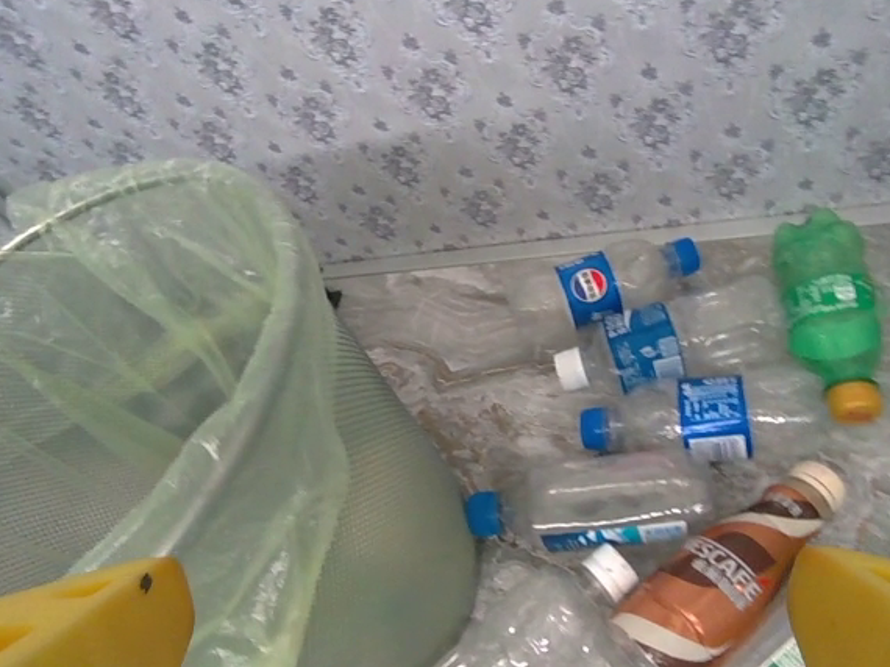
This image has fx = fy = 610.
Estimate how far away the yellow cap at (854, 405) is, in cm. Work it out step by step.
True size: about 2.7 cm
Endpoints: (854, 381), (854, 424)
Size in pixels = 424 - 381 = 43 px
Depth = focal length * true size / size in pixels = 610 * 2.7 / 43 = 38.3 cm
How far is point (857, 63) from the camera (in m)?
0.43
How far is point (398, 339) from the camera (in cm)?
59.0
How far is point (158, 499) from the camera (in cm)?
17.5
